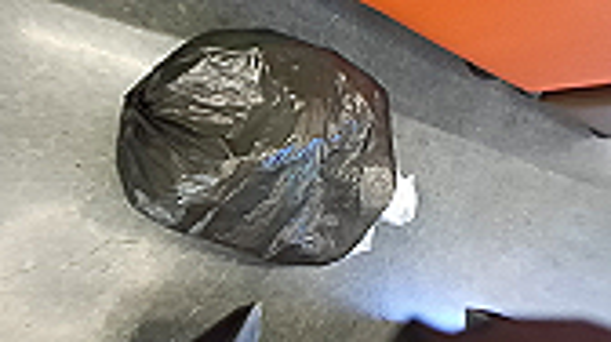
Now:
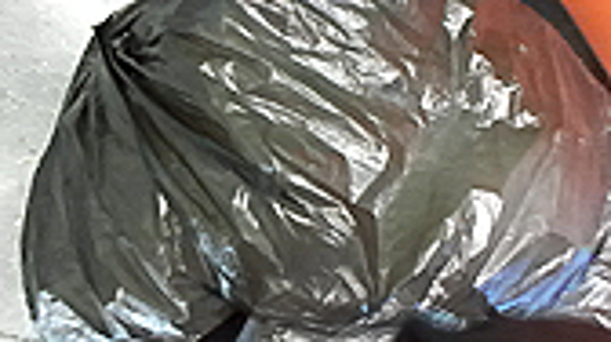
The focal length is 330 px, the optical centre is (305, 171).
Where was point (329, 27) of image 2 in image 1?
[209, 85]
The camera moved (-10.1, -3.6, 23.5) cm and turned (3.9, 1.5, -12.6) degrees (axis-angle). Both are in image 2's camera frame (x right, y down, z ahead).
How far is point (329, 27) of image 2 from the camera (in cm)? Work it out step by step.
Same point in image 1: (209, 85)
Lens distortion: small
With the camera's turn undone = (209, 85) rotated by (-3.9, -1.5, 12.6) degrees = (220, 88)
Shift in x = 220 − 329 = -109 px
Pixels from centre = 220 − 305 = -85 px
Depth = (focal length × move right − pixels from centre × move ahead) / shift = (330 × (-10.1) − (-85) × 23.5) / (-109) = (-3333 − (-1997.5)) / (-109) = -1335.5 / (-109) = 12.3 cm
